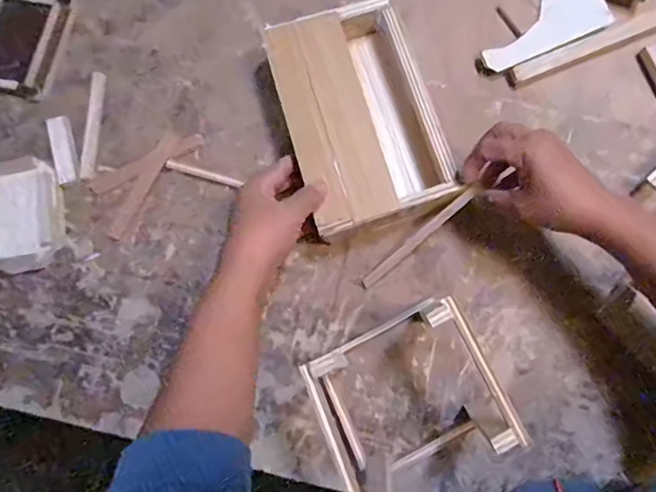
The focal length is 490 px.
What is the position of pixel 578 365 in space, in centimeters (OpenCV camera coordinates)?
(24.6, 11.7, 45.9)

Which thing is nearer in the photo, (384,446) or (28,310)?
(384,446)

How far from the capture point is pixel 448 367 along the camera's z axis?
478 millimetres

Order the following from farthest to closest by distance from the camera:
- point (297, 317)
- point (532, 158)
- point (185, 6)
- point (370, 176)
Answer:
point (185, 6), point (297, 317), point (370, 176), point (532, 158)

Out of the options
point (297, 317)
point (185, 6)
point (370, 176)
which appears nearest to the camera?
point (370, 176)

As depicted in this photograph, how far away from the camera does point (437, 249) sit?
1.605 ft

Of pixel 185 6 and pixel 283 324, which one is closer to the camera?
pixel 283 324

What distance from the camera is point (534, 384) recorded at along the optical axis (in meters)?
0.47

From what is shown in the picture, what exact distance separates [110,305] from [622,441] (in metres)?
0.51

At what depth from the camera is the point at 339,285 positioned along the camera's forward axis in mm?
501

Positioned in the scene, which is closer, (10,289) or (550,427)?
(550,427)

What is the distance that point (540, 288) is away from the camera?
47.5 centimetres

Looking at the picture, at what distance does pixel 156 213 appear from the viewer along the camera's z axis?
0.53 meters

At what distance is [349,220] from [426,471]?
245 mm

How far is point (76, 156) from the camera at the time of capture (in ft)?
1.78

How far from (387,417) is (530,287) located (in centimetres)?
18.9

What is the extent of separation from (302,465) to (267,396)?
0.231 ft

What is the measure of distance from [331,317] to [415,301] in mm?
85

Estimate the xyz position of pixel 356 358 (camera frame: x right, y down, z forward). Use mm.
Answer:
(31, 108, 490)

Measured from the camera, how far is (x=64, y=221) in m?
0.54

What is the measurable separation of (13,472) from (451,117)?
1.623 feet

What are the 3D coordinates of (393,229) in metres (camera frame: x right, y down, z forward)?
(0.069, -0.017, 0.493)

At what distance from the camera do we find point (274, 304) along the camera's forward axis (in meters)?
0.51
